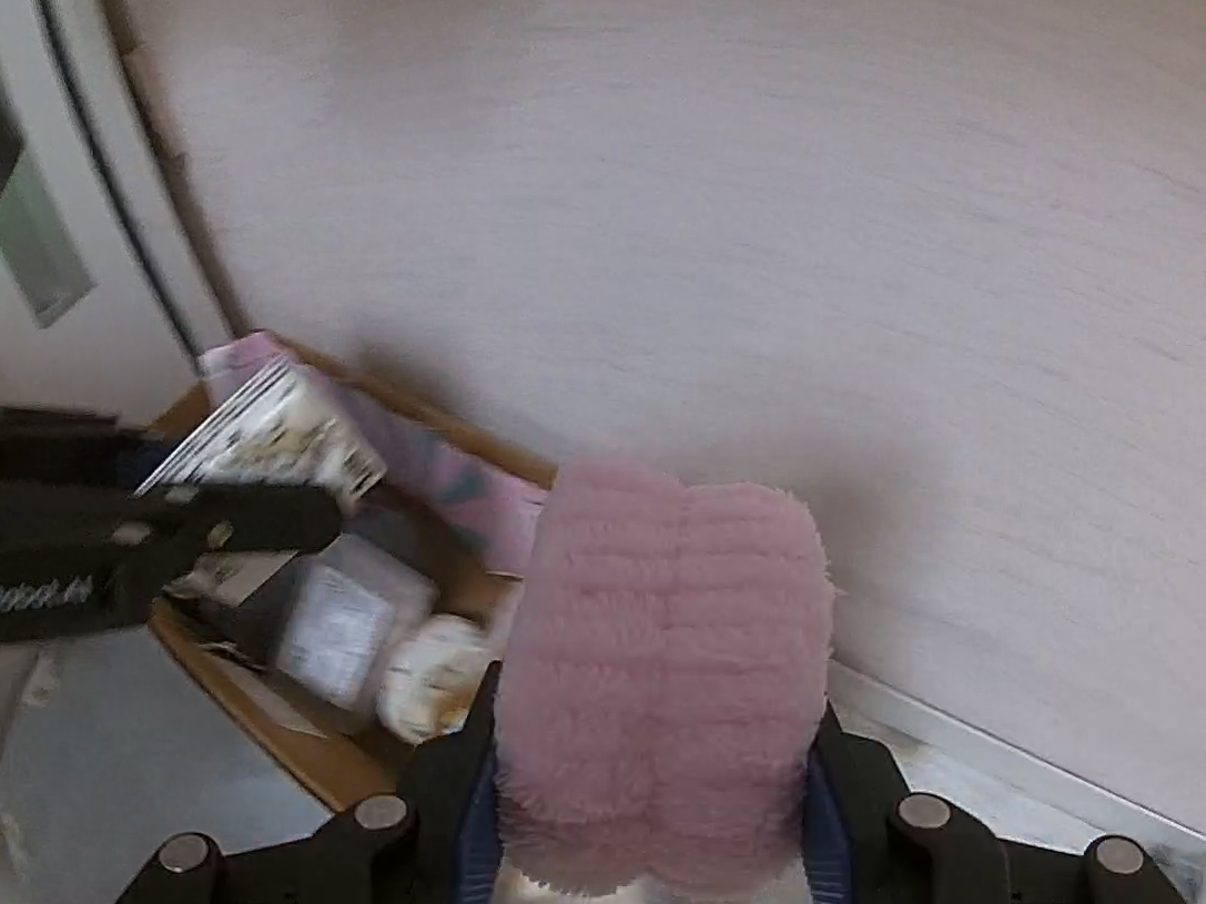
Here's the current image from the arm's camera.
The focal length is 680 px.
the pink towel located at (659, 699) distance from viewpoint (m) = 0.094
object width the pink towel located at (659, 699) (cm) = 4.7
